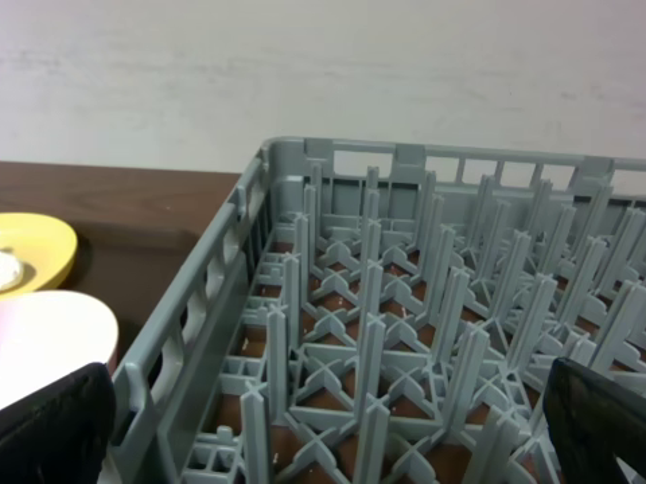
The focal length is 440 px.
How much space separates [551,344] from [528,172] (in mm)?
236

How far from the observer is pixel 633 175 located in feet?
1.515

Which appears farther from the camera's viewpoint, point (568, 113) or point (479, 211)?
point (568, 113)

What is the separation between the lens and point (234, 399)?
29.0cm

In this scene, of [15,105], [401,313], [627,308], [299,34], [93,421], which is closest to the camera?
[93,421]

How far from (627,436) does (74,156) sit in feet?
2.267

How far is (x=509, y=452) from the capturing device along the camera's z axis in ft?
0.615

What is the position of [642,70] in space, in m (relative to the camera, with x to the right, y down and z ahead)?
(0.389, -0.209, 0.528)

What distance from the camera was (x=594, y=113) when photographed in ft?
1.821

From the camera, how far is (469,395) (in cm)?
24.8

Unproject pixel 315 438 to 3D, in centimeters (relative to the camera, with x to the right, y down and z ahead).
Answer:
(-0.4, 11.1, 24.6)

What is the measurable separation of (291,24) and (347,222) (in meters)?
0.249

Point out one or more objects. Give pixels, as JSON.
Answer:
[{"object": "grey rack", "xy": [432, 309]}]

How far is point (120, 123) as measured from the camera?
0.584 m

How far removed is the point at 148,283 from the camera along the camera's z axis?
1.290ft

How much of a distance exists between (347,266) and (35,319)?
25.7 centimetres

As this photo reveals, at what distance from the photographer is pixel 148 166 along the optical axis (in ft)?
2.011

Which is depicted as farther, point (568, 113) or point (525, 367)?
point (568, 113)
